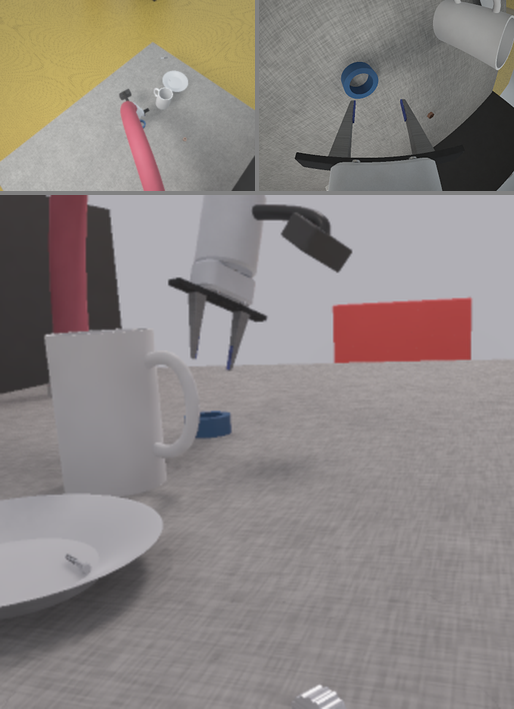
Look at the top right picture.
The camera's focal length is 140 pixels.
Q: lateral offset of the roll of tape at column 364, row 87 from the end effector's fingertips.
left 1.5 centimeters
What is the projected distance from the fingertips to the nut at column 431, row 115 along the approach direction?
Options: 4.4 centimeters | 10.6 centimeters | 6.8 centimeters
10.6 centimeters
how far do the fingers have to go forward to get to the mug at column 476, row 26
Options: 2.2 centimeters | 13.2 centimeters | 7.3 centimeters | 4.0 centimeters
4.0 centimeters
